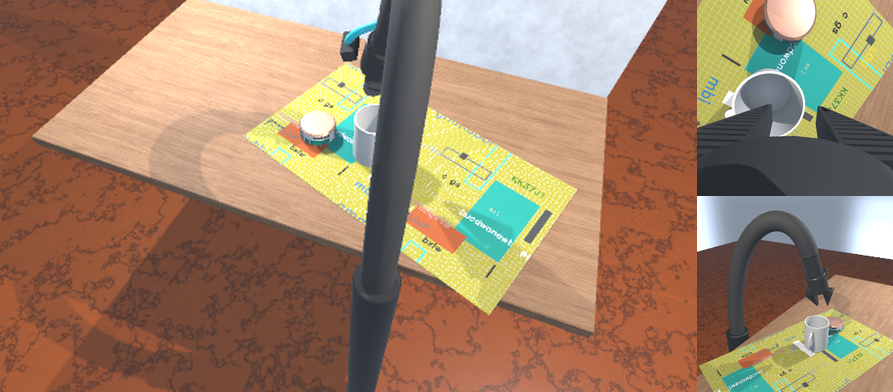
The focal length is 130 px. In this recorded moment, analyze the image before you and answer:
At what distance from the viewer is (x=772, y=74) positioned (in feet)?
0.82

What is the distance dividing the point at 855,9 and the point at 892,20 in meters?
0.10

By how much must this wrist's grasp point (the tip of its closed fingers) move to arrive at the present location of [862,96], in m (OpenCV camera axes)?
(0.162, -0.016, 0.213)

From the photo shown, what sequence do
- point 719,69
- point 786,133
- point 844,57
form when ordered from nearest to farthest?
1. point 786,133
2. point 719,69
3. point 844,57

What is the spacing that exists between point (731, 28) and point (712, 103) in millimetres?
139

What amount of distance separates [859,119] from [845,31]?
0.684ft

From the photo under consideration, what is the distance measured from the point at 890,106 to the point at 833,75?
0.19m

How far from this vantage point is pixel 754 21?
0.23m

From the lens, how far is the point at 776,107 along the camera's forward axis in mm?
270

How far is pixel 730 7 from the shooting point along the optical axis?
0.21 m

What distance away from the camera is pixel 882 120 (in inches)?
13.65

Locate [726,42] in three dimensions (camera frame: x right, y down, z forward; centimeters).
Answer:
(-11.8, -9.6, 22.6)

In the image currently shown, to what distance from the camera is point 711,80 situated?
0.23 meters

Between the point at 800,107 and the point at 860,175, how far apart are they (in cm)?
16.4

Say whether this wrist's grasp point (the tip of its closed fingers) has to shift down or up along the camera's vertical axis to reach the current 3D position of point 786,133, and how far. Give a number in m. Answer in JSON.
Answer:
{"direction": "down", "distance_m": 0.035}

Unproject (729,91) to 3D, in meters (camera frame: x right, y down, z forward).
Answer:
(-0.125, -0.012, 0.246)

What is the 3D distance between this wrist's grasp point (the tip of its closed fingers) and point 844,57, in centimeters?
23.1

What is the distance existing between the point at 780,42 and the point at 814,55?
0.238 ft

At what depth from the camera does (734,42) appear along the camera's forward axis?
22.9 centimetres

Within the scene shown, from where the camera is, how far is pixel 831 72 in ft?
0.92

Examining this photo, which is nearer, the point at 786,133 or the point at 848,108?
the point at 786,133

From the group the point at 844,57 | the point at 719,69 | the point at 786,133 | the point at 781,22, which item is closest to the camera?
the point at 786,133

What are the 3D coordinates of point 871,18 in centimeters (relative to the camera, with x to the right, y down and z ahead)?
(15.9, -16.5, 27.1)

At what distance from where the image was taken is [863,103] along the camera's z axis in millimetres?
320

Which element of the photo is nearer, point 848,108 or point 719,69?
point 719,69

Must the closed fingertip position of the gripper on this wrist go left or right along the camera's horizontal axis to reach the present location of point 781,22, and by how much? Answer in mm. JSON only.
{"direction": "left", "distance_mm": 20}

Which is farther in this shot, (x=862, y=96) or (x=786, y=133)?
(x=862, y=96)
